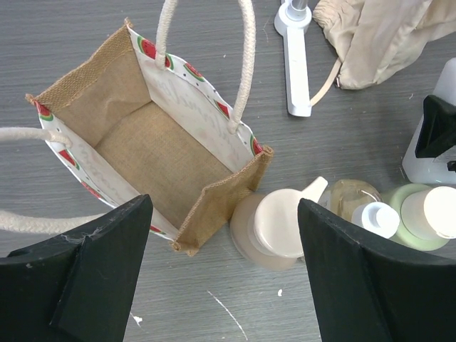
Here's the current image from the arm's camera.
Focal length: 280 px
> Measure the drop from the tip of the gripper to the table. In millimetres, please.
249
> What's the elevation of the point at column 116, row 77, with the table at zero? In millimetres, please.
95
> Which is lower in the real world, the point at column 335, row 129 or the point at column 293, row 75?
point at column 335, row 129
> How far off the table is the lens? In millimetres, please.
398
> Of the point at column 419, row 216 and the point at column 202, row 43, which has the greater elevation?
point at column 419, row 216
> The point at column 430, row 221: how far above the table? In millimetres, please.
153
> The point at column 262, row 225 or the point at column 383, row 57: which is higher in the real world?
point at column 262, row 225
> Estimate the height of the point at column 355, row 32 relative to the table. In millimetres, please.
29
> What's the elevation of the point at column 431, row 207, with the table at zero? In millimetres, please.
155
